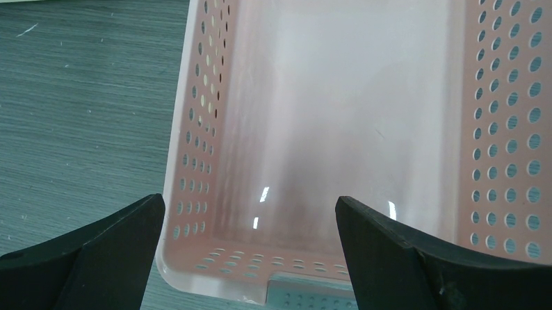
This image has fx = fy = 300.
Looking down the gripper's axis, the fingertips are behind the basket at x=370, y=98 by 0.119 metres.
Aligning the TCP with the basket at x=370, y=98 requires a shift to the right.
